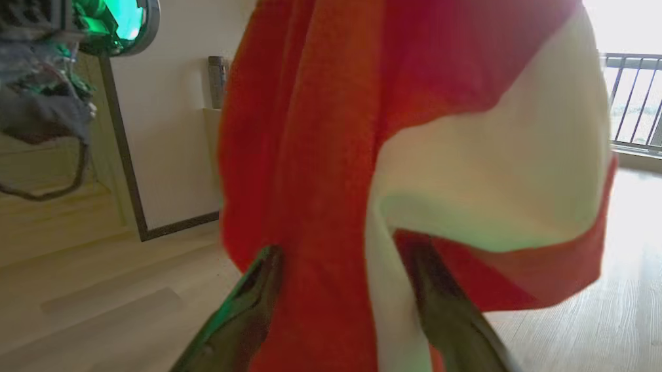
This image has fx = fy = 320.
Which is the closer of the two, point (628,93) or point (197,289)?
Answer: Point (197,289), I think.
What's the depth of point (66,306) in this frame?
Answer: 0.96 metres, roughly.
point (197,183) further from lens than point (636,53)
Answer: no
Can you tell how far point (235,5) is from the camera?
Answer: Estimated at 1.42 metres.
Camera-to-point (183,240) range?
Answer: About 1.38 metres from the camera.
